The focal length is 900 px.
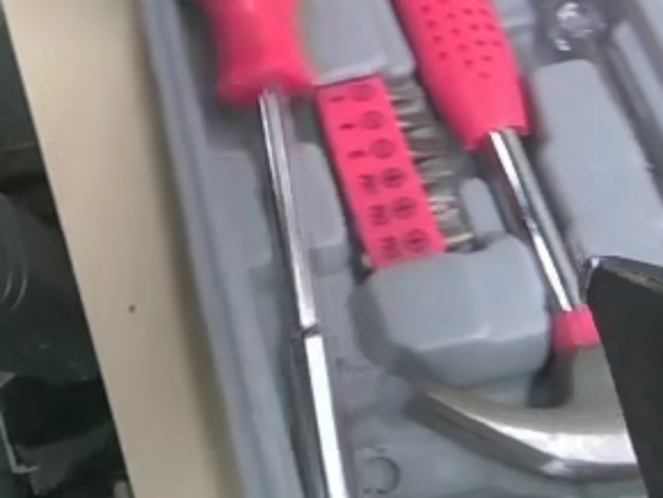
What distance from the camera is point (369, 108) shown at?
21.0cm

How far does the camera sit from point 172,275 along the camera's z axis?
0.689 ft

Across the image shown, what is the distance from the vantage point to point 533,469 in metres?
0.18

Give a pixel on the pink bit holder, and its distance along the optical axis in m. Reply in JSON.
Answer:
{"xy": [366, 126], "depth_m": 0.208}

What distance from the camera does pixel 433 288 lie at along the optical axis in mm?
195

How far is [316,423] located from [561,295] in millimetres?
58

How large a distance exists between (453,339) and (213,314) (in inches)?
1.97

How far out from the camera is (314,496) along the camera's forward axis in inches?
7.07

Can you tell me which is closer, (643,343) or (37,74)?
(643,343)

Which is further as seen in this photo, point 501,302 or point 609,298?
point 501,302

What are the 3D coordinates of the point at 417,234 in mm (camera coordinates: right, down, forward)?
(18, -3, 199)

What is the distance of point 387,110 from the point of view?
21.0 cm

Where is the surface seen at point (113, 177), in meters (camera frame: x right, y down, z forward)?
(-0.055, -0.018, 0.220)

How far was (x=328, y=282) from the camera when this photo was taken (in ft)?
0.66

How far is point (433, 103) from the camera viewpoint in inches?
8.63

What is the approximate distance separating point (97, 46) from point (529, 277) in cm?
12.7

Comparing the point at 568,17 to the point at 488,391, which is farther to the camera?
the point at 568,17

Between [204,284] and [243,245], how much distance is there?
0.01m
